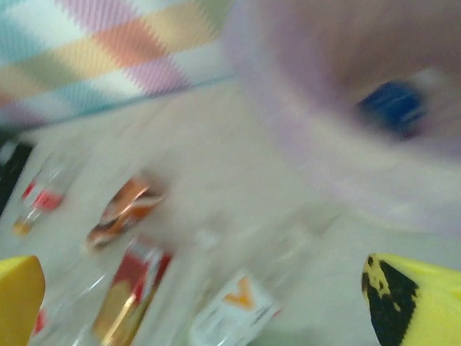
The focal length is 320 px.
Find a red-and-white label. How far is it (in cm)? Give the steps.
Location: (39, 197)
Endpoints: (25, 191), (58, 206)
Span in the image = sqrt((58 - 25)^2 + (206 - 191)^2) = 36 px
Real span: about 6.3 cm
Distance = focal length * real span / span in the image = 320 * 6.3 / 36 = 56.0 cm
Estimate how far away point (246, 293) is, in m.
0.364
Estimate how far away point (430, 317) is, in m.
0.067
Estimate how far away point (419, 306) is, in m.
0.070
